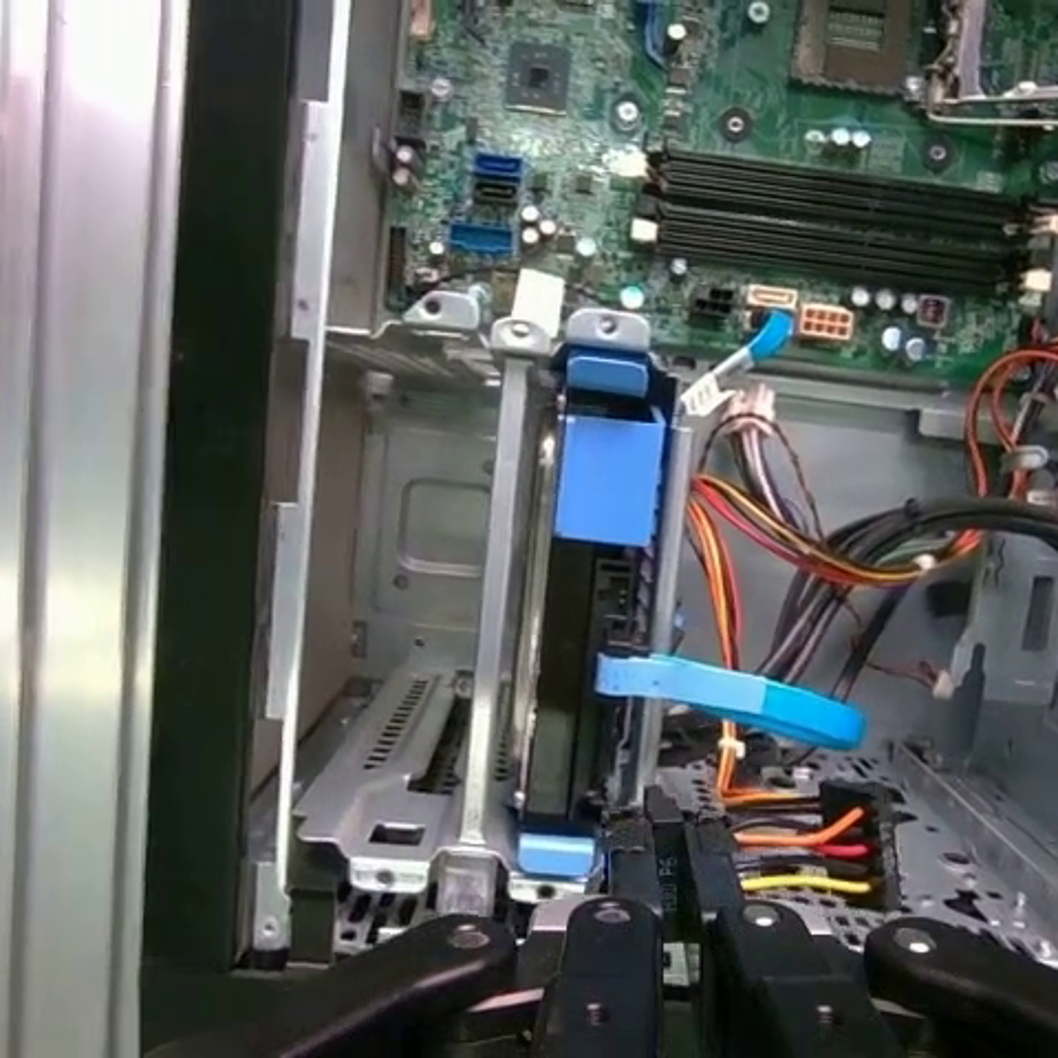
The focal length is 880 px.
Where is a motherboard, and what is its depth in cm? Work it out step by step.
Location: (717, 164)
Edge pixels: (393, 138), (1056, 202)
Span in the image = √((1056 - 393)² + (202 - 138)²) = 666 px
Physical span ≈ 23.7 cm
Distance = focal length × physical span / span in the image = 880 × 23.7 / 666 = 31.3 cm
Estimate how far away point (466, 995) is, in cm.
10.1
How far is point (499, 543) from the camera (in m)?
0.19
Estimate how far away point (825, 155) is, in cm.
31.6
